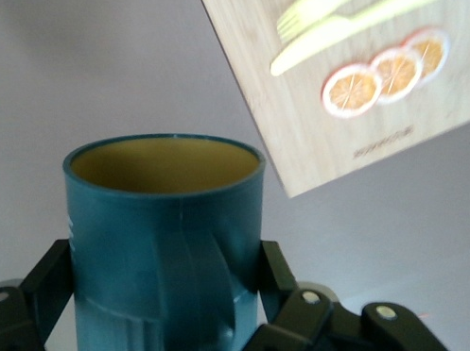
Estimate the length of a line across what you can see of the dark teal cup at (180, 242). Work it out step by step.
Physical size ≈ 6.6 cm
Endpoints: (70, 242), (259, 242)
Size in the image = 259 - 70 = 189 px
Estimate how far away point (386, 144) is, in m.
0.411
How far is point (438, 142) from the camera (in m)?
0.439
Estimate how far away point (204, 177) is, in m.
0.175
